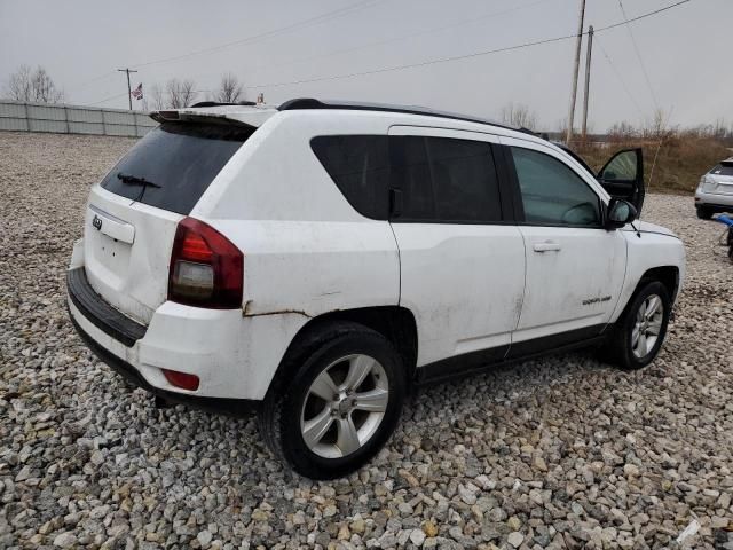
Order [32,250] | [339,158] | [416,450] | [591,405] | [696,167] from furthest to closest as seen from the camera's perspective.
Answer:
[696,167] > [32,250] > [591,405] > [416,450] > [339,158]

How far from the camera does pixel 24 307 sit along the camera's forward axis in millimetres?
4910

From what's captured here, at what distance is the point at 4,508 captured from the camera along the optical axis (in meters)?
2.47

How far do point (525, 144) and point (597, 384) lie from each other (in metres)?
1.89

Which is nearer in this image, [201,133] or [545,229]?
[201,133]

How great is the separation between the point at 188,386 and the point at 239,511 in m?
0.70

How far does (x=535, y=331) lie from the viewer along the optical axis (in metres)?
3.48

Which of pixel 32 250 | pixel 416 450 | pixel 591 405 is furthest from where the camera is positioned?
pixel 32 250

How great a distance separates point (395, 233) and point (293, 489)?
4.43ft

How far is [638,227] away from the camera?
4148 millimetres

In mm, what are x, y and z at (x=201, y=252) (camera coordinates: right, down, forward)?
(-662, -89, 2227)

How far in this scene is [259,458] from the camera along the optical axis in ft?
9.63

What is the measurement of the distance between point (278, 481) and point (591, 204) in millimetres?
2681

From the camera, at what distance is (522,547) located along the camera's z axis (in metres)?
2.49

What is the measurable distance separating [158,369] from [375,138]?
4.86 feet

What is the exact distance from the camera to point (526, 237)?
326cm

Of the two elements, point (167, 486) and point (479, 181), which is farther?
point (479, 181)

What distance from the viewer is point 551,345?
368 centimetres

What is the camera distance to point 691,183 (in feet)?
81.1

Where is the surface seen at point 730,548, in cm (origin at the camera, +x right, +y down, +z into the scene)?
(166, 125, 254)

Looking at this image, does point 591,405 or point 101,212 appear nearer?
point 101,212

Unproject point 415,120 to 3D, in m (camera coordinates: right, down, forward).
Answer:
(0.26, -0.82, 2.96)

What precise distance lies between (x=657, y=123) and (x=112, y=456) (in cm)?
3162
